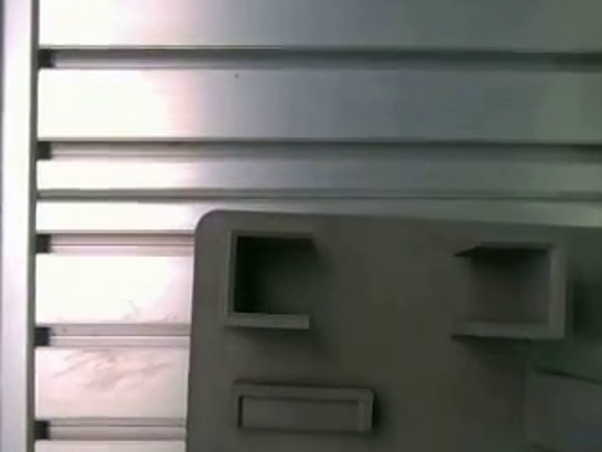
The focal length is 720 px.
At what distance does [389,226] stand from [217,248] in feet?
0.238

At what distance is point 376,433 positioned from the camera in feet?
0.965

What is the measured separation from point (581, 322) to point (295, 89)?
0.514 ft

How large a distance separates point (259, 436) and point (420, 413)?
0.222 ft

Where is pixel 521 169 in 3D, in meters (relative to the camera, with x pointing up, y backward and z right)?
(0.024, -0.317, 0.095)

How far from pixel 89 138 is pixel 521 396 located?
0.213 meters

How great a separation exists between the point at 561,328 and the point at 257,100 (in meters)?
0.155

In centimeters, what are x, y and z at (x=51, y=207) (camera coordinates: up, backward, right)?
(0.8, -30.7, -10.7)

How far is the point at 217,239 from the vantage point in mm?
298

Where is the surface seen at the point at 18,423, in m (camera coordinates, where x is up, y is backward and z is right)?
(-0.084, -0.295, -0.120)

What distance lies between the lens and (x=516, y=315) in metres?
0.293

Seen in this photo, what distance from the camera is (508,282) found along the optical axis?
0.980 feet

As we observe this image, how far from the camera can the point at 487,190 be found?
315mm

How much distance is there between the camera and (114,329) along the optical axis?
30.2 centimetres

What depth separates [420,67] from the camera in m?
0.319

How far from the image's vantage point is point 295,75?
1.040 feet

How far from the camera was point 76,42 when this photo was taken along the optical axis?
0.315 metres

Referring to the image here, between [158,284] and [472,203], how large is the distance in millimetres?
140
